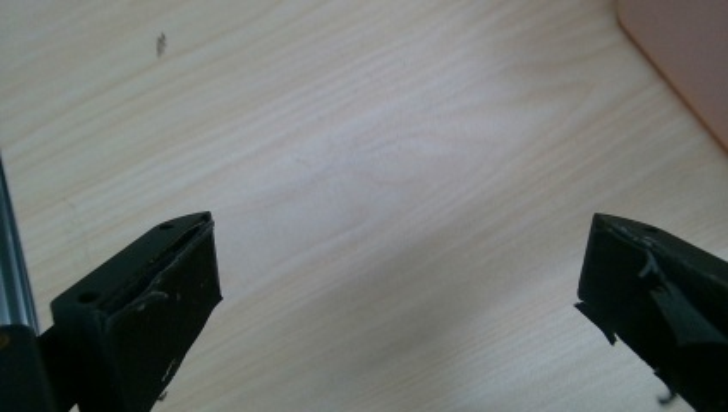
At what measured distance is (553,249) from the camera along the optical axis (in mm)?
167

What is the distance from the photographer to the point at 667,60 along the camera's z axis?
17.2 centimetres

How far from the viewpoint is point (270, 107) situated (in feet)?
0.658

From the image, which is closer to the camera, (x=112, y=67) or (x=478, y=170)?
(x=478, y=170)

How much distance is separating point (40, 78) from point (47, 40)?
27 millimetres

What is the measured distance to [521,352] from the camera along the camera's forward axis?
15.9 centimetres

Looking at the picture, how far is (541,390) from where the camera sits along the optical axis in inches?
6.10

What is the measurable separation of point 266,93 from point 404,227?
105 millimetres

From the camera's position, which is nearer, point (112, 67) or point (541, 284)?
point (541, 284)

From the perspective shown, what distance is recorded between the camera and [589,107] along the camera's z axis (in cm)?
17.9

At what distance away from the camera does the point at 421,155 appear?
0.604 feet

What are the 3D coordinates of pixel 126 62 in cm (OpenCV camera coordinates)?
(-14.1, -8.5, 22.0)

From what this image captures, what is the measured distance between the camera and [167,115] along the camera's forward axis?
20.8 cm

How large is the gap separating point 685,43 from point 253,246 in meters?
0.215

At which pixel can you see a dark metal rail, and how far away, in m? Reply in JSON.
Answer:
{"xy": [12, 277], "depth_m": 0.196}

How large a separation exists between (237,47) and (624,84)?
204 millimetres

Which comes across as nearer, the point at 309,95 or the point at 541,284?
the point at 541,284

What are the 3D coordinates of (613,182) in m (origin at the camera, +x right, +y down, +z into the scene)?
(0.115, -0.011, 0.170)
